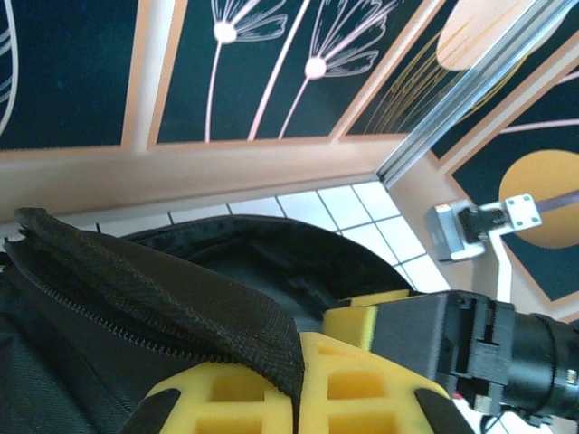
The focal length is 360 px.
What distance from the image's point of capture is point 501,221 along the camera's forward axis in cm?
22.4

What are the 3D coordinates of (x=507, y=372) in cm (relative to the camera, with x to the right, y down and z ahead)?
(11.4, 8.0, 18.5)

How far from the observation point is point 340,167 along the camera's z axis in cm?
78.0

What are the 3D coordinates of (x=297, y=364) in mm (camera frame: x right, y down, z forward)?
(2, 29, 71)

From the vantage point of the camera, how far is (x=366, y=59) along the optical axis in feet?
1.678

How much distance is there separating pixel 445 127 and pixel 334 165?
250 millimetres

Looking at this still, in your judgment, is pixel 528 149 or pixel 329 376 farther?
pixel 528 149

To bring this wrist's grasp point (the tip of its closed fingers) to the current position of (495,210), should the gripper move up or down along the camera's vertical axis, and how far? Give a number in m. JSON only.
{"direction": "up", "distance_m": 0.040}

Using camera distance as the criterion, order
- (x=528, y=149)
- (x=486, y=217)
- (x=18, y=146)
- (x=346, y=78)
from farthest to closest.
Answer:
(x=528, y=149)
(x=346, y=78)
(x=18, y=146)
(x=486, y=217)

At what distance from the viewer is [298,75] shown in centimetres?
47.6

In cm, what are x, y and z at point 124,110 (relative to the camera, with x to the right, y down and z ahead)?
(-18.3, -12.1, 39.9)

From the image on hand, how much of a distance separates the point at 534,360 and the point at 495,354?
34 mm

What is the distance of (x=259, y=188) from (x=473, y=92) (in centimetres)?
45.8

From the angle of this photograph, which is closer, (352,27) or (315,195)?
(352,27)

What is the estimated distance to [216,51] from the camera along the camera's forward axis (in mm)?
387

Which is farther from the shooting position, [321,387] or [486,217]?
[486,217]

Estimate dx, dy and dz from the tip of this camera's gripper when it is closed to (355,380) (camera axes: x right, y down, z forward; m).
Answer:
(0.012, -0.001, -0.021)

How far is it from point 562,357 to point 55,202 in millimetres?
539

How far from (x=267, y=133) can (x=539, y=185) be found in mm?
505

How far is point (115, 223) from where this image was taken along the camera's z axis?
501mm

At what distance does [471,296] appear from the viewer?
0.190 meters

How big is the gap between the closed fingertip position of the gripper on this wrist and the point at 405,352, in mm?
115

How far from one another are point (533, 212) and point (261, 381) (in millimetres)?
220

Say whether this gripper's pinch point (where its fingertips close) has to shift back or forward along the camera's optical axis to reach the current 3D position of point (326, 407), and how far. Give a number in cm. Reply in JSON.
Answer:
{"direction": "back", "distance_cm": 3.4}

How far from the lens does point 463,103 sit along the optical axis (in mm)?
712

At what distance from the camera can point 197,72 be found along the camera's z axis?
0.400 metres

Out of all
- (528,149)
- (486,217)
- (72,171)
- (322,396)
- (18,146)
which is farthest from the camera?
(528,149)
